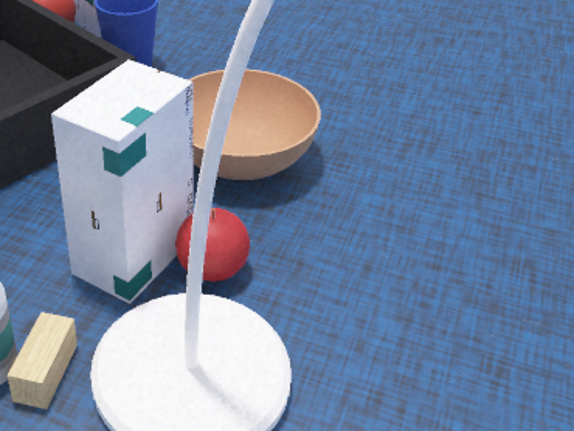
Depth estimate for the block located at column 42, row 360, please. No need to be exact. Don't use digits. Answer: fifty-eight centimetres
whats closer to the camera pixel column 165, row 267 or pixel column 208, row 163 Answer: pixel column 208, row 163
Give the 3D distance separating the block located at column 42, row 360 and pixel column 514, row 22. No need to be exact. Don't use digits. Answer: seventy-eight centimetres
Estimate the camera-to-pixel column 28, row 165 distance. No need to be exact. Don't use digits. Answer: seventy-seven centimetres
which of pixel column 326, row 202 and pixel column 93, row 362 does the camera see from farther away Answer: pixel column 326, row 202
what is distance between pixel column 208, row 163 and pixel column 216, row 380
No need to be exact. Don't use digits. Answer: nineteen centimetres
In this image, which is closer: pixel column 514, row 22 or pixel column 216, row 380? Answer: pixel column 216, row 380
